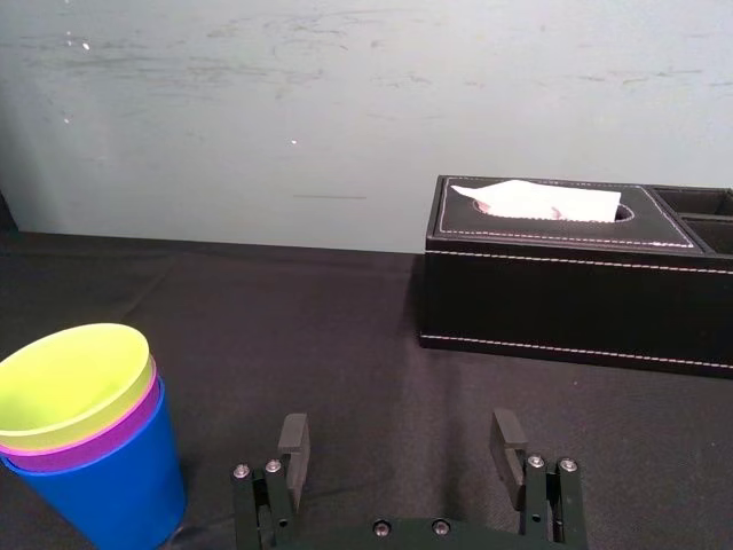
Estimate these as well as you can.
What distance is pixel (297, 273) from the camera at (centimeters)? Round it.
45
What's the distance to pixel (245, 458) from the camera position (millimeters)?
270
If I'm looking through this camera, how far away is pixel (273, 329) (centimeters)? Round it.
38
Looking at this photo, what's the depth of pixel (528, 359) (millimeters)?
340
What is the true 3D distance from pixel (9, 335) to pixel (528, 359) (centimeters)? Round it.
42
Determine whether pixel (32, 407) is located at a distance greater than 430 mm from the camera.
No
